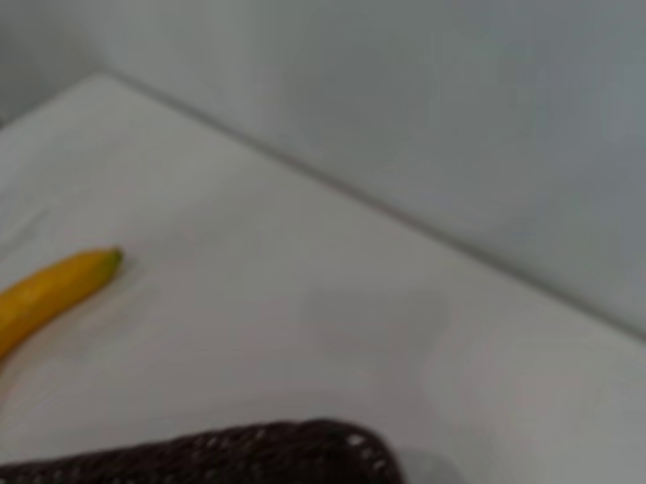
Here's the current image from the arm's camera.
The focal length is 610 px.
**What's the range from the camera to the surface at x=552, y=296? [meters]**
0.436

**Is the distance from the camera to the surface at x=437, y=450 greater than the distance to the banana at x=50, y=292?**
No.

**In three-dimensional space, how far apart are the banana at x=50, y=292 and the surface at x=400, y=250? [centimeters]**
27.2

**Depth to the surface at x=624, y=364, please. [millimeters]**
392

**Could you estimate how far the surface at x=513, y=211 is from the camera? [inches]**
16.1

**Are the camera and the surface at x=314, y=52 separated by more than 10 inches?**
Yes.

